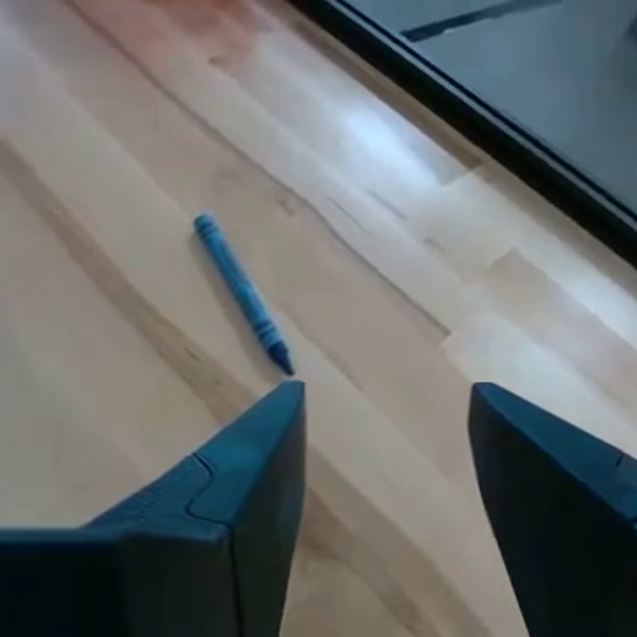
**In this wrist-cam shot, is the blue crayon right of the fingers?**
no

